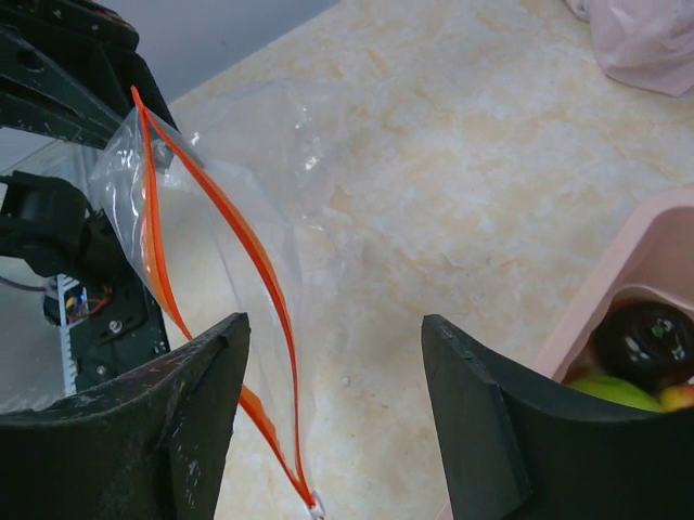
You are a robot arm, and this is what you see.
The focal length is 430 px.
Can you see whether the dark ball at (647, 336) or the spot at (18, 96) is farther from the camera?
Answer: The dark ball at (647, 336).
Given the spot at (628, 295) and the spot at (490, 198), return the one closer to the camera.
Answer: The spot at (628, 295).
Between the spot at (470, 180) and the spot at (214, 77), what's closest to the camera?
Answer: The spot at (470, 180).
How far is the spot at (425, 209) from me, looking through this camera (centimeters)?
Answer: About 44.7 cm.
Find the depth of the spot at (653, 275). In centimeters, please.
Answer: About 30.1 cm.
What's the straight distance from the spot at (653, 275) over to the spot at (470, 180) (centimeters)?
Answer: About 19.6 cm.
